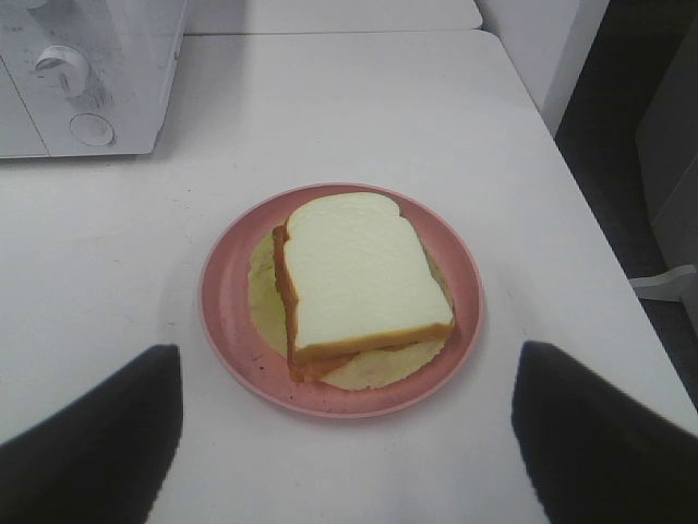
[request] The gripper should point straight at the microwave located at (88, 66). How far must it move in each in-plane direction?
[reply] Shift 198 millimeters to the left and 46 millimeters up.
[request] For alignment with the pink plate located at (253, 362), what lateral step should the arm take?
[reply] It comes to 62 millimeters to the left.
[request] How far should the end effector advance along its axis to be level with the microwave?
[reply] Approx. 358 millimeters.
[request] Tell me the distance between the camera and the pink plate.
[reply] It's 380 millimeters away.
